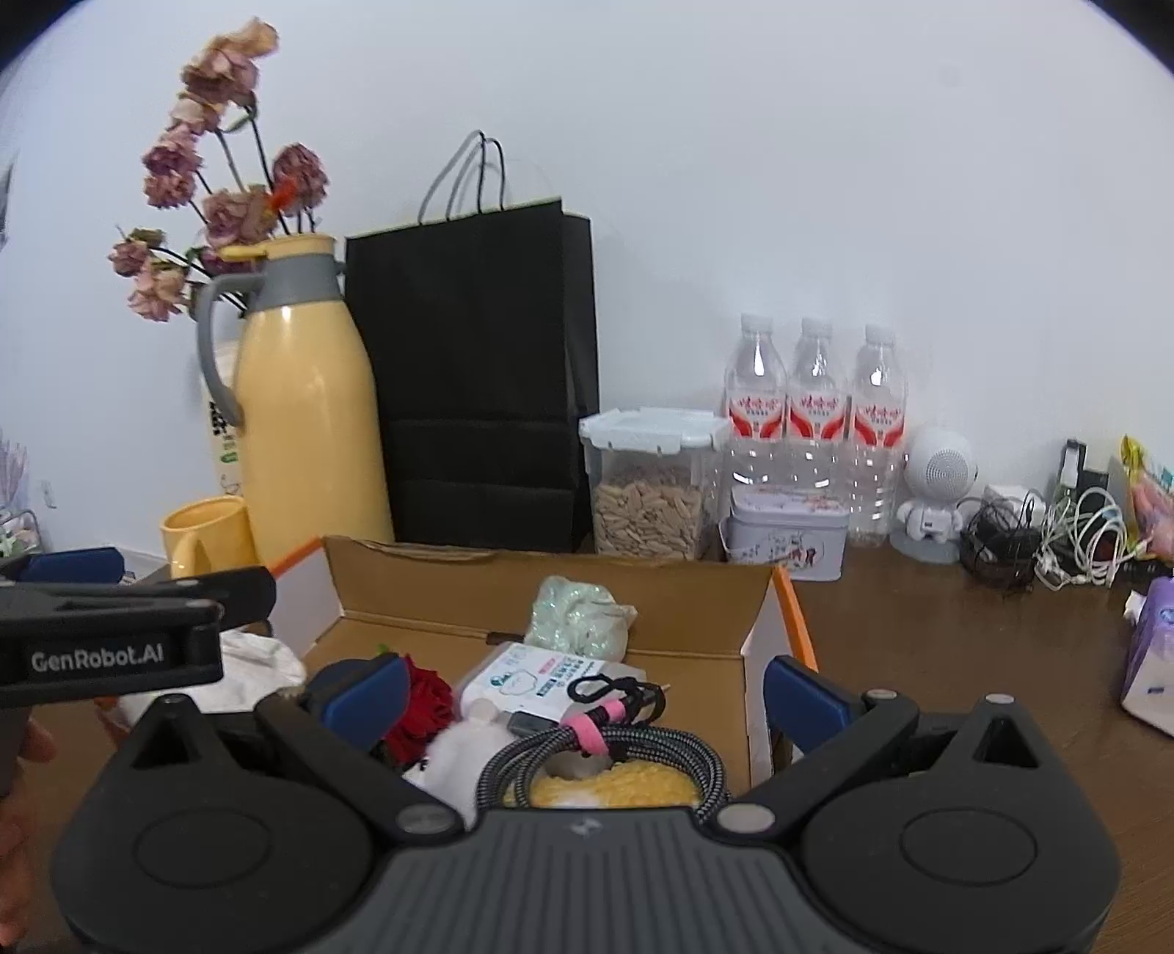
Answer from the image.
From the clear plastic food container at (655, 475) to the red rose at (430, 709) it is 0.284 m.
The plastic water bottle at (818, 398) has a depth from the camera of 0.484 m.
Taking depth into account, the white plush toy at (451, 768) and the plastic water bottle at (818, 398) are 0.454 m apart.
